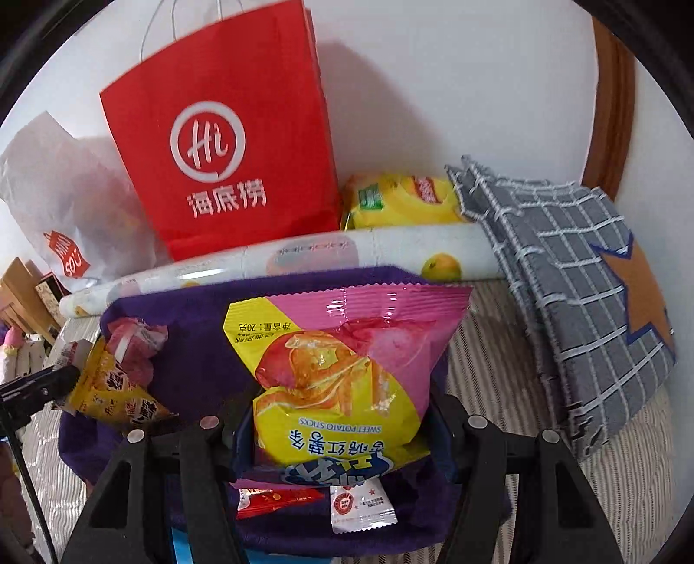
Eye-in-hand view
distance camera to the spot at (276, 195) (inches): 9.3
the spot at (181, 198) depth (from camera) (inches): 9.3
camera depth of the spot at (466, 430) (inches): 2.8
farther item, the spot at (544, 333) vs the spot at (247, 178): spot at (247, 178)
